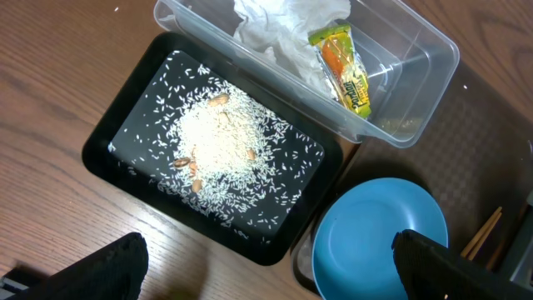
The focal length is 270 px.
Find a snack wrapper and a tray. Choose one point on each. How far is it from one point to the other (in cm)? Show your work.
Snack wrapper: at (331, 42), depth ~ 32.9 cm
Tray: at (128, 157), depth ~ 33.9 cm
Difference in the image plane ~ 29.0 cm
Depth difference = 33.9 - 32.9 = 1.0 cm
Total distance = sqrt(difference in the image plane**2 + depth difference**2) = sqrt(29.0**2 + 1.0**2) = 29.0 cm
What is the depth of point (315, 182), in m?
0.382
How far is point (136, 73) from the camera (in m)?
0.329
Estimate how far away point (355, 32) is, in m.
0.368
